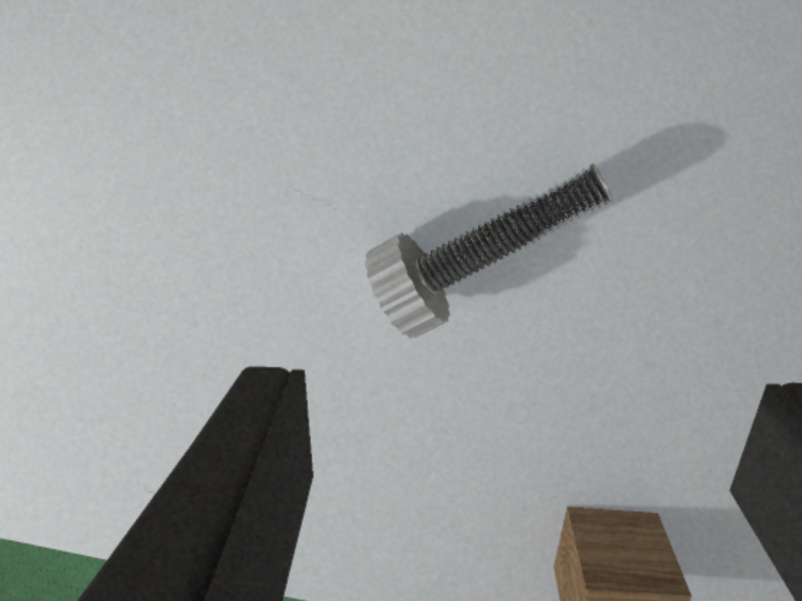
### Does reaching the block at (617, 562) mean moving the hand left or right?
right

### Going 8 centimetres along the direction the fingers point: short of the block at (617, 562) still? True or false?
false

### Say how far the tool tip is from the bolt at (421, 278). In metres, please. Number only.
0.071

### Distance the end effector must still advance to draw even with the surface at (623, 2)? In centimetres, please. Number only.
8.6

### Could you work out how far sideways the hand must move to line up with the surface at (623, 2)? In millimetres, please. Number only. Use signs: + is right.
32

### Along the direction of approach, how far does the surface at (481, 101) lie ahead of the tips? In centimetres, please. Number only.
8.7

